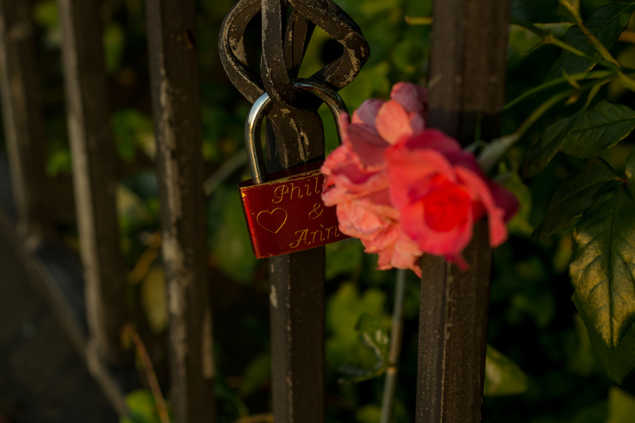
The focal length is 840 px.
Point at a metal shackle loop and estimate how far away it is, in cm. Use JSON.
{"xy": [264, 110], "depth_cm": 36.5}
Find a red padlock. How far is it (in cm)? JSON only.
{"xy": [288, 190], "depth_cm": 37.5}
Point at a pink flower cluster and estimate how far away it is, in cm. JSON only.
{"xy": [409, 184], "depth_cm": 27.0}
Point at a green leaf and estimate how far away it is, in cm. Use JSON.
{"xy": [610, 266], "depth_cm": 33.1}
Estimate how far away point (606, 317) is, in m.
0.328
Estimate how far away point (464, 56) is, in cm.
29.4
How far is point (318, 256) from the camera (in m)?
0.408
